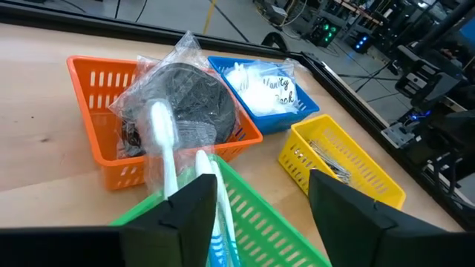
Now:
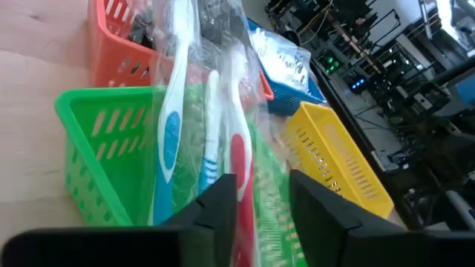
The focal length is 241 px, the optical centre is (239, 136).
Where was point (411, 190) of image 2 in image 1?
[429, 161]
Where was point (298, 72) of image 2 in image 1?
[285, 89]
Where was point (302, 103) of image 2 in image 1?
[292, 126]
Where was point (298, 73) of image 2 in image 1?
[285, 90]
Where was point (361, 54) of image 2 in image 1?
[356, 12]
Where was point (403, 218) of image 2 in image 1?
[427, 190]
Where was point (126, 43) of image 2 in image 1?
[120, 163]
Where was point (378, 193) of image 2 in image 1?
[389, 187]
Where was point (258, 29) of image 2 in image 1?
[236, 63]
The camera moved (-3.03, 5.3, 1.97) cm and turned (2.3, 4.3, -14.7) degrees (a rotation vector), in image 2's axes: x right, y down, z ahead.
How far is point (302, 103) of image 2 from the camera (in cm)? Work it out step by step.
Match in image 1: (292, 126)
Lens distortion: small
With the camera's turn undone = (292, 126) rotated by (-2.3, -4.3, 14.7) degrees = (273, 147)
Disparity in y = 147 − 103 = 44 px
Pixels from centre = 147 − 136 = 11 px
Depth = (focal length × move down − pixels from centre × move ahead) / disparity = (241 × 5.3 − 11 × 1.97) / 44 = (1277.3 − 21.67) / 44 = 1255.63 / 44 = 28.5 cm
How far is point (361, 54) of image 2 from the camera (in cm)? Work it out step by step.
Match in image 1: (356, 12)
Lens distortion: small
With the camera's turn undone = (356, 12) rotated by (-2.3, -4.3, 14.7) degrees = (357, 58)
Disparity in x = 357 − 361 = -4 px, too small to triangulate
Estimated depth ≈ 481.8 cm
